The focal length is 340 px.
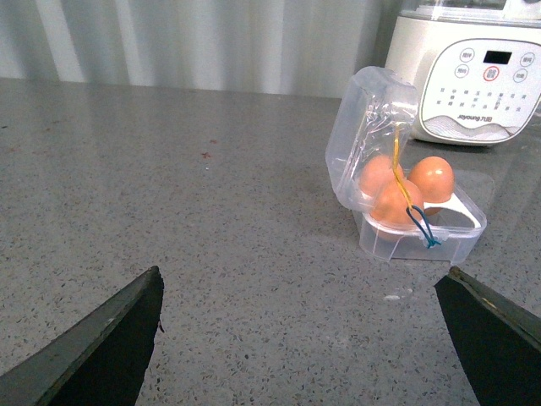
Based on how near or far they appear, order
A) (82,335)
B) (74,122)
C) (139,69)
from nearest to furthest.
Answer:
(82,335) → (74,122) → (139,69)

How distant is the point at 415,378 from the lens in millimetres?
188

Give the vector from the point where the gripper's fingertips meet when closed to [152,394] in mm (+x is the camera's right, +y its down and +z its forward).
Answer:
(-71, 77, 74)

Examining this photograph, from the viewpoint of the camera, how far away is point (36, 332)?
0.205 meters

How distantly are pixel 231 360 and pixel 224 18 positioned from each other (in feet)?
2.151

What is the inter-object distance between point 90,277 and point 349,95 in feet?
0.788

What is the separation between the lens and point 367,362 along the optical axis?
0.196m

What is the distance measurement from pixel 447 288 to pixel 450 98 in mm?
436

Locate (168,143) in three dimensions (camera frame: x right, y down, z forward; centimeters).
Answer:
(-14.2, -9.0, 47.1)

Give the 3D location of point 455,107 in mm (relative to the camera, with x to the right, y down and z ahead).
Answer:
(251, -136, 455)

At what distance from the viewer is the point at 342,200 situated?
0.265m

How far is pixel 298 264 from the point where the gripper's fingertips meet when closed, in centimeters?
16.9

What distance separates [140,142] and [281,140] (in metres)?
0.200

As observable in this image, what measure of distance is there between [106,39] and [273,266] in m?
0.667

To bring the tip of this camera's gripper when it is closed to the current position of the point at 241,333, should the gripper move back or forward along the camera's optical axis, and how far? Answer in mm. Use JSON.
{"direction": "forward", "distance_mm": 109}

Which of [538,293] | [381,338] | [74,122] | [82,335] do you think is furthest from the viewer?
[74,122]

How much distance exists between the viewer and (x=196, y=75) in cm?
71.4

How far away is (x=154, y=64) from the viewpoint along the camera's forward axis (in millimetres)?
707

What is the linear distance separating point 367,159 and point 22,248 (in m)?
0.282

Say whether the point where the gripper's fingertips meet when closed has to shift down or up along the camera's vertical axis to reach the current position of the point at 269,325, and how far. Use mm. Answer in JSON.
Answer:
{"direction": "down", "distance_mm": 54}

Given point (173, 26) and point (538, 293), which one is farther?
point (173, 26)

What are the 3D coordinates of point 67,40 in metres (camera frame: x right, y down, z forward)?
(-0.420, -0.347, 0.691)

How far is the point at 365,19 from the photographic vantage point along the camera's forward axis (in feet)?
2.104

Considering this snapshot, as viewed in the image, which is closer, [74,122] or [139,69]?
[74,122]

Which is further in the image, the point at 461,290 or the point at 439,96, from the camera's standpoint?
the point at 439,96

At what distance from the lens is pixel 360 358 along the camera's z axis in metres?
0.198

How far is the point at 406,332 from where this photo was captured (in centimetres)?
21.5
